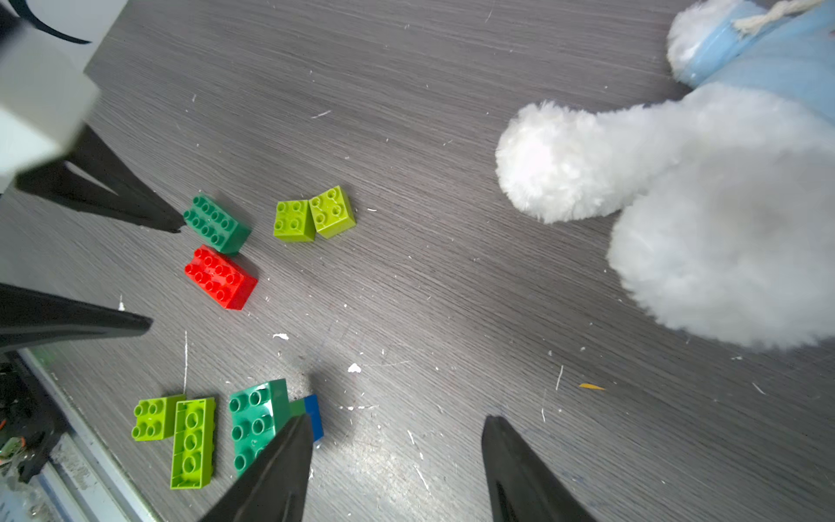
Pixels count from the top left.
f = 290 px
From where the camera stands, is the teddy located at 714,167 or the lime oblong brick located at 332,211 closer? teddy
